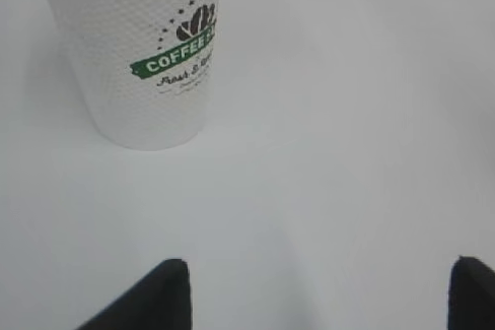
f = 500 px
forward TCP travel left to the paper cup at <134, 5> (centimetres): 9.0
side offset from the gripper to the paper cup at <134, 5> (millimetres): left 67
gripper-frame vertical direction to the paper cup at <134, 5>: up
